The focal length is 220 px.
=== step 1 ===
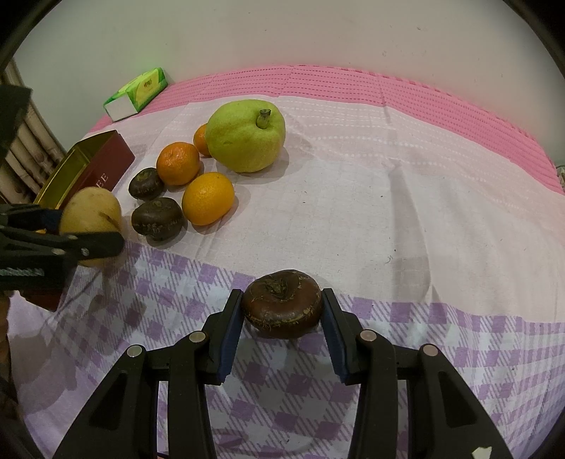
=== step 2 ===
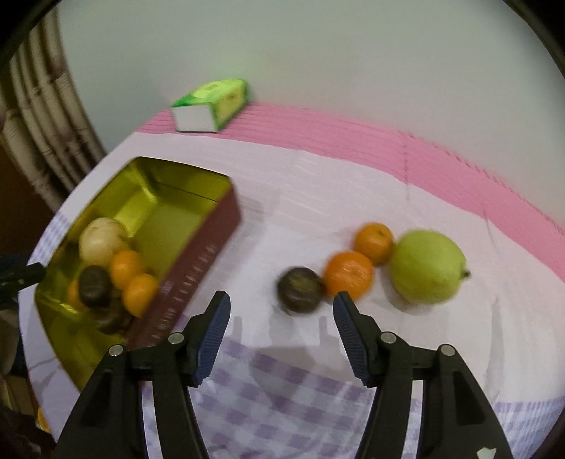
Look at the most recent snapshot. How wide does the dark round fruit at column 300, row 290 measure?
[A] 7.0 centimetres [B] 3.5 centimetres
[B] 3.5 centimetres

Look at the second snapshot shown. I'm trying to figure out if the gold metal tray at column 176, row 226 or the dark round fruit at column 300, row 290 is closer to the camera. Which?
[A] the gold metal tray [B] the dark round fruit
[B] the dark round fruit

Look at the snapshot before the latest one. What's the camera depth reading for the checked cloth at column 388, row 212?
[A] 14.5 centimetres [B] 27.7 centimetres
[A] 14.5 centimetres

